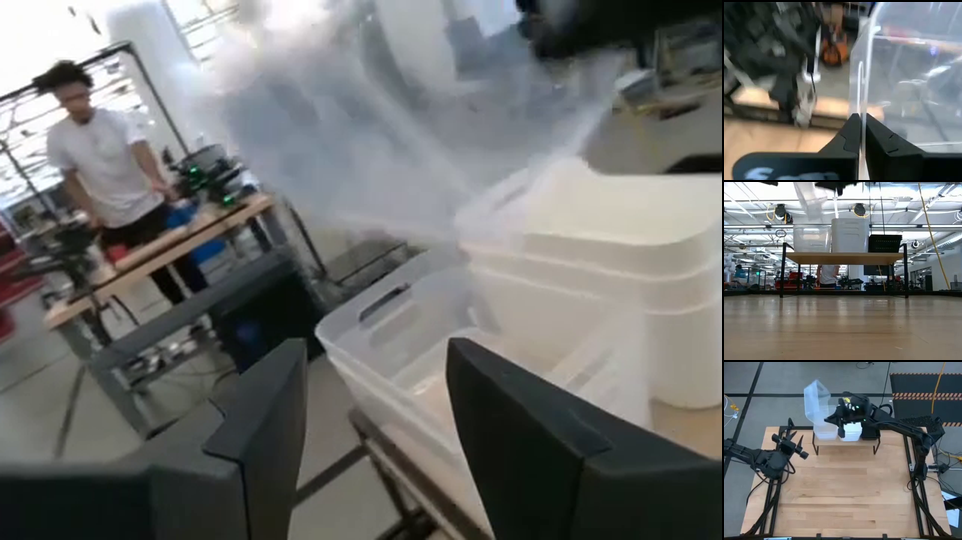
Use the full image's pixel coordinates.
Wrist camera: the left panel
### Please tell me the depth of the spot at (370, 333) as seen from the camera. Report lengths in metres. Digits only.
0.41

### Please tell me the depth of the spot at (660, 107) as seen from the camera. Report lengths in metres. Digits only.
3.49

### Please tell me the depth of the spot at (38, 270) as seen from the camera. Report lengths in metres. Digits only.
2.41

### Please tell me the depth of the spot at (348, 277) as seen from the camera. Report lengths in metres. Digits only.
3.02

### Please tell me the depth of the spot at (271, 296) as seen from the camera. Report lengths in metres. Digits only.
2.37

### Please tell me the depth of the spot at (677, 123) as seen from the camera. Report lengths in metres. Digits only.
3.20

